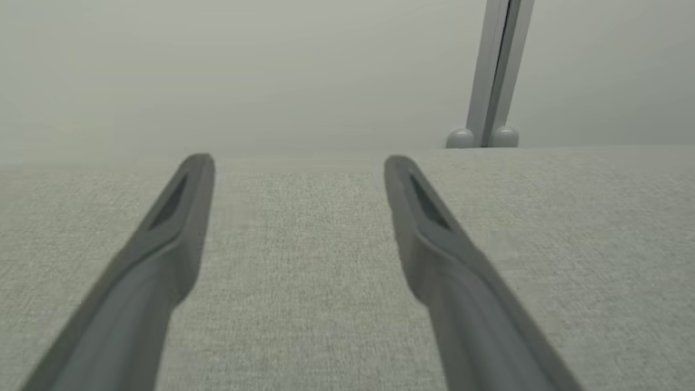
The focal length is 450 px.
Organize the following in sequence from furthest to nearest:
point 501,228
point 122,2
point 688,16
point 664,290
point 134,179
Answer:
point 688,16 > point 122,2 > point 134,179 > point 501,228 > point 664,290

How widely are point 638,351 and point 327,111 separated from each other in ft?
1.691

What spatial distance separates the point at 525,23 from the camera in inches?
24.03

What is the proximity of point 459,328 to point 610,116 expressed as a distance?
759 millimetres

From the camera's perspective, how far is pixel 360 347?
0.688ft

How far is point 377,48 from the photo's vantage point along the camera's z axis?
2.003ft

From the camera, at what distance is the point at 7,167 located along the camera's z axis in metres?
0.381

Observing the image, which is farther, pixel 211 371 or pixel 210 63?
pixel 210 63

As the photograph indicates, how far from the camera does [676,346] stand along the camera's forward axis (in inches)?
8.39

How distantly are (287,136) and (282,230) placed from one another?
423mm

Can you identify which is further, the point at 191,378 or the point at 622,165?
the point at 622,165

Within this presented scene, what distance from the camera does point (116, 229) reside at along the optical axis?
0.280 meters

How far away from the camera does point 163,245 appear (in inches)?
3.05

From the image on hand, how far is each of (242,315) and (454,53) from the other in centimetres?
51.7

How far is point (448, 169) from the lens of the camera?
0.350 m

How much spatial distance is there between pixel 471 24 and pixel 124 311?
62.3cm

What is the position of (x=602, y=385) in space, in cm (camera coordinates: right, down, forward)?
(10.3, 7.6, 19.8)

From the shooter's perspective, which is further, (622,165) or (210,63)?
(210,63)

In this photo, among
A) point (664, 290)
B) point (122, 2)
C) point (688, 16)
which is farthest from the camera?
point (688, 16)

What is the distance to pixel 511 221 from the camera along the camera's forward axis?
290mm

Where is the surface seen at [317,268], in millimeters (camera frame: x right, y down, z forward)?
(-17, 39, 251)

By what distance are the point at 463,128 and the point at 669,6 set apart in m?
0.318

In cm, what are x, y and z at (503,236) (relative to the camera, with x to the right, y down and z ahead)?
(9.1, 2.3, 27.6)
